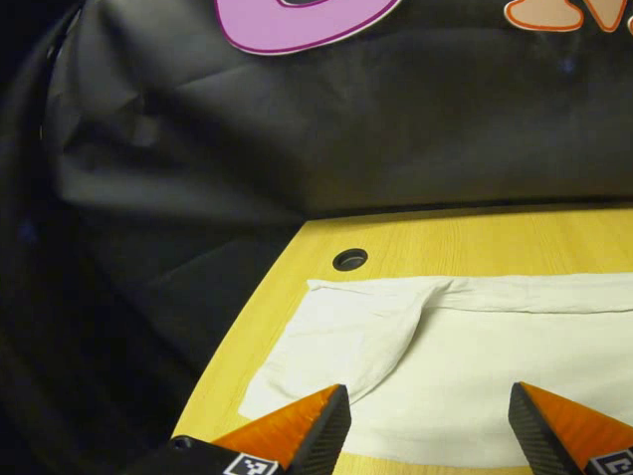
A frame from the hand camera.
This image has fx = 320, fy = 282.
**From where this photo was taken, how far away is the point at (416, 292), in centimeters? Return JSON.**
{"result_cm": 34.1}

**Is the point at (375, 240) at a shallower depth than the wooden table at (489, 235)? Return JSON.**
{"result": false}

**How far away does the point at (407, 339) sit from the point where this was shot, in centimeters? Return JSON.**
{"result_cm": 27.8}

**Along the viewing direction, how far away is the point at (373, 101), in centimeters? Return JSON.**
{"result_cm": 38.0}

**Could you figure out which of the point at (586, 446) and the point at (527, 334) is farther away? Return JSON.**
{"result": "point at (527, 334)"}

**What depth does the camera see the point at (557, 435) at, in centimeters? Return JSON.**
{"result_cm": 6.6}

